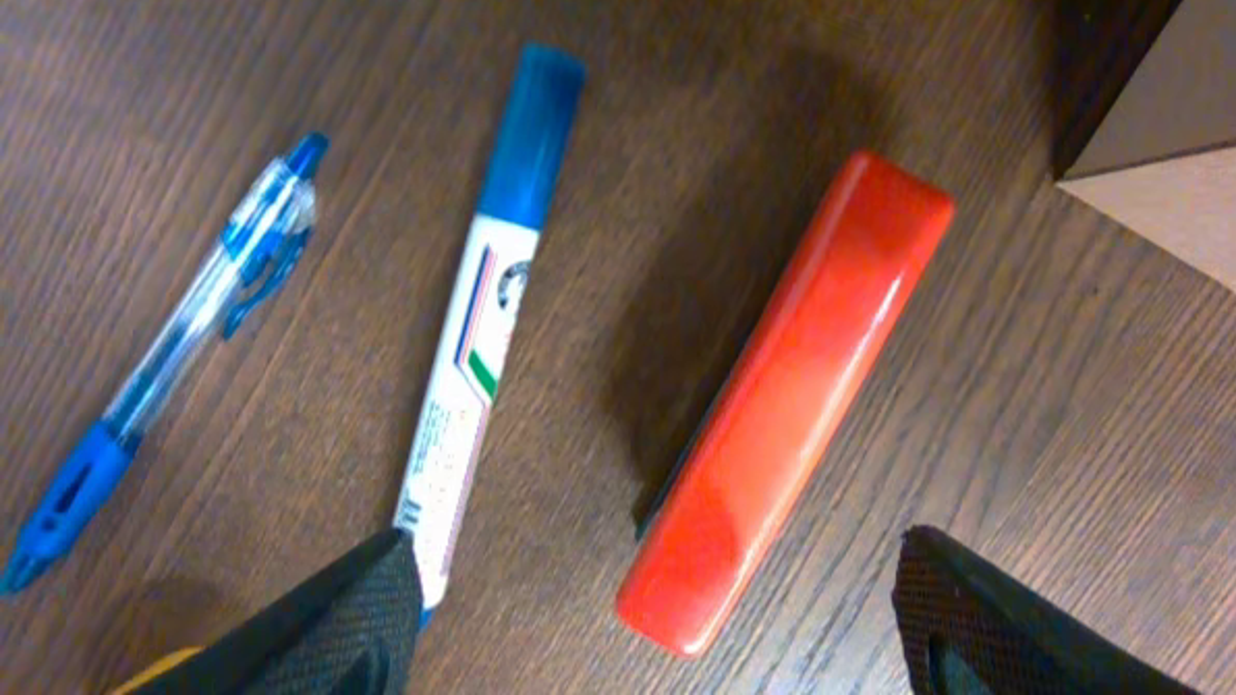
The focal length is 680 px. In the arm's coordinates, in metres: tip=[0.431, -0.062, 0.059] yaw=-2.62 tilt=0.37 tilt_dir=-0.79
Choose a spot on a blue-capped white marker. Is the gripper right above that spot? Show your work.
Blue-capped white marker: pixel (523, 167)
Spot straight below the gripper: (677, 484)
Gap right in the picture ~ -0.037 m
Gap up in the picture ~ 0.063 m
Picture right, in the arm's axes = (cos(yaw), sin(yaw)) = (cos(-2.62), sin(-2.62)) = (-0.867, -0.498)
Picture up, in the arm's axes = (-sin(yaw), cos(yaw)) = (0.498, -0.867)
Move = gap right * picture right + gap up * picture up = -0.037 * (-0.867, -0.498) + 0.063 * (0.498, -0.867) = (0.063, -0.036) m
Goal = tip + move = (0.431, -0.062) + (0.063, -0.036) = (0.494, -0.098) m
Length of the move = sqrt(0.063**2 + (-0.036)**2) = 0.073 m
Lined up (within 0.02 m)? 0.073 >= 0.02, so no
